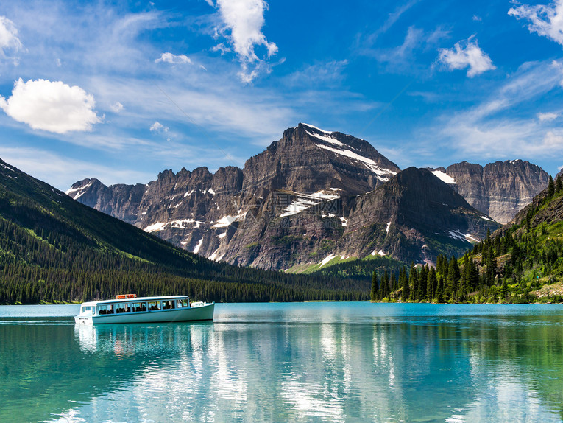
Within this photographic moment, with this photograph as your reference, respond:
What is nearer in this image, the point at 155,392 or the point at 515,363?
the point at 155,392

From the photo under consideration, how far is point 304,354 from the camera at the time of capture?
60.3m

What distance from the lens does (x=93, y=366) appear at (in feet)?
175

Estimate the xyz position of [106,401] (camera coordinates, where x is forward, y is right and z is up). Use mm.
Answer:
(36395, -12383, -13471)

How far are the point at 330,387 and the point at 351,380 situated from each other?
11.0 feet

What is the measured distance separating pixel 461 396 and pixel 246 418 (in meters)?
15.7

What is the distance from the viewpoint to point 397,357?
56.4 meters

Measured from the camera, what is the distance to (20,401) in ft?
120

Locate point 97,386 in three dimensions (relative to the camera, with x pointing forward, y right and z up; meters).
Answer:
(42.15, -15.06, -14.33)

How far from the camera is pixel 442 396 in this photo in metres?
36.5

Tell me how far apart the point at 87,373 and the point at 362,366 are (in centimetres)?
2632

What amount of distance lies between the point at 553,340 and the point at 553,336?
5025 mm

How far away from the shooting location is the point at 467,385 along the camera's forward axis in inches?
1586

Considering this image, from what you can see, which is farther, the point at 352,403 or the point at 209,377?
the point at 209,377

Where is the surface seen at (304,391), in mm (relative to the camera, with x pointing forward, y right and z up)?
(38739, 1720, -13574)

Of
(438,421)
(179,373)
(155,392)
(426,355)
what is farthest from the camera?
(426,355)

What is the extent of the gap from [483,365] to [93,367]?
128ft

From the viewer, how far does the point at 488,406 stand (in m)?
33.8

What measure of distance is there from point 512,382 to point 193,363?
1215 inches

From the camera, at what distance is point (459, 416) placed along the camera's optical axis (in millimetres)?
30985

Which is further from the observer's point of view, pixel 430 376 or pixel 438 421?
pixel 430 376

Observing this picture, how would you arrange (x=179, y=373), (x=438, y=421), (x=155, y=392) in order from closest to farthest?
1. (x=438, y=421)
2. (x=155, y=392)
3. (x=179, y=373)

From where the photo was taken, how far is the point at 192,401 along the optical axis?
3604 centimetres
